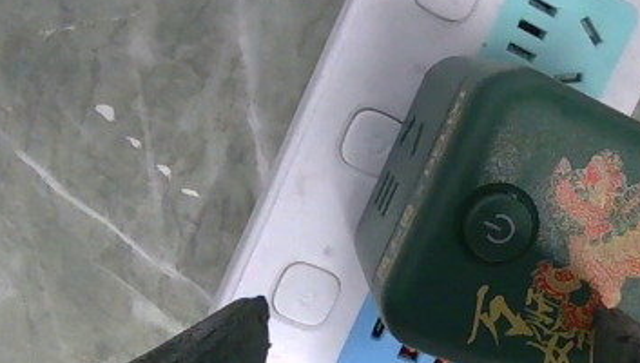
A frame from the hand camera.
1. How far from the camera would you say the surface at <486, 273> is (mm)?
140 mm
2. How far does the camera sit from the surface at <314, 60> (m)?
0.221 m
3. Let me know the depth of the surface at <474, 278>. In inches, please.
5.5 in
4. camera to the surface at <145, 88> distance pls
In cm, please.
22.0 cm
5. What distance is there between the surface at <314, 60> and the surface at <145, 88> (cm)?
4.5 cm
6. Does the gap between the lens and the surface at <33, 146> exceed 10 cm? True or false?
true
